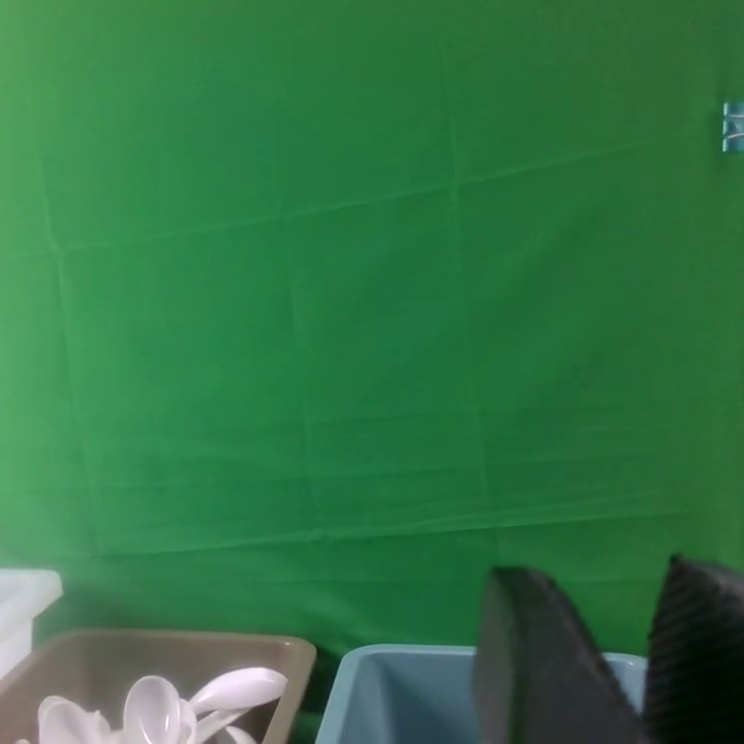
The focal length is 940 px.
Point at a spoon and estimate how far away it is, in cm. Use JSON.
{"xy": [151, 716], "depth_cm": 66.2}
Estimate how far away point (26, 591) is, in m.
0.74
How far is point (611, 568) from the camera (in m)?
0.68
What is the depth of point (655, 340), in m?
0.66
